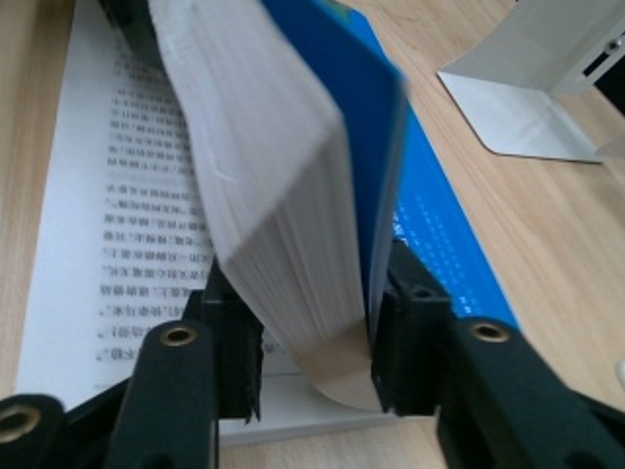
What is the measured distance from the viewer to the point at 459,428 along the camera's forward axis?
7.1 cm

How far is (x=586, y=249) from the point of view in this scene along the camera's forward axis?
0.278 meters

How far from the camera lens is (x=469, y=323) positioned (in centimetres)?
7.4

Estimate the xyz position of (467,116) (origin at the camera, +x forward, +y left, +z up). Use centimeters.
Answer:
(31.3, -11.0, 8.4)

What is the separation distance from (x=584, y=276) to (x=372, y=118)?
24.8 cm

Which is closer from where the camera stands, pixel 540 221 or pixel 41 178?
pixel 41 178

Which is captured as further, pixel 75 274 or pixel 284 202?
pixel 75 274

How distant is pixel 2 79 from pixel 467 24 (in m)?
0.408

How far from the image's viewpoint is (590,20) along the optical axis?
1.123ft

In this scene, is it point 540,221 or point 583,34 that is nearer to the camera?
point 540,221

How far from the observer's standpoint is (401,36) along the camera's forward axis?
0.351 m

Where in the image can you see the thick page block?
[270,176]

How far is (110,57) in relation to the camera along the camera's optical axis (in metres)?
0.204

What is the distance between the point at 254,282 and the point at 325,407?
0.088m

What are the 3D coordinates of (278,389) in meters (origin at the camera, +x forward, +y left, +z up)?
(0.143, 0.012, -0.052)

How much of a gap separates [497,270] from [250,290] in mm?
188

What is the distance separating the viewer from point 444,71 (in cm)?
33.7

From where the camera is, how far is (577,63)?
377 mm
